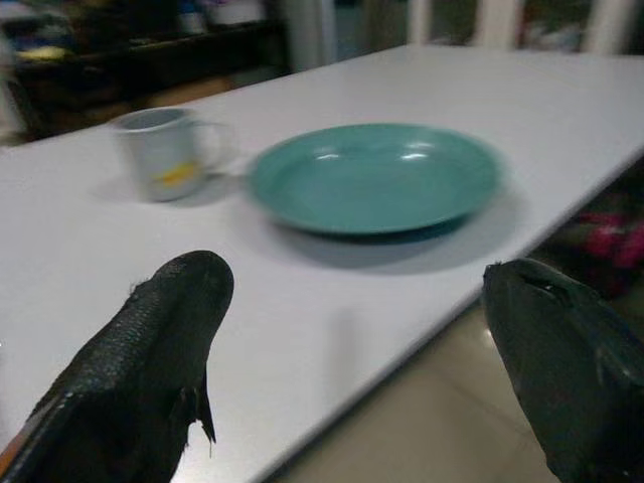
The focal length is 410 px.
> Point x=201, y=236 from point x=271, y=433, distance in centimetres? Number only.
19.4
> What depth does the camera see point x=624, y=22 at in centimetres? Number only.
105.7
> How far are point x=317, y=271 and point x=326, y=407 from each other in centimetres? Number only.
10.9
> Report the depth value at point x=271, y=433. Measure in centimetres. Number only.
20.4
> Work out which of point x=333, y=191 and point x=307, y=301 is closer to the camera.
point x=307, y=301
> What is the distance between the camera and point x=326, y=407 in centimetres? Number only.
21.3
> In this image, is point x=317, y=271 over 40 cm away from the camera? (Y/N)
N
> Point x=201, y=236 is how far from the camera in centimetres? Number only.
35.1
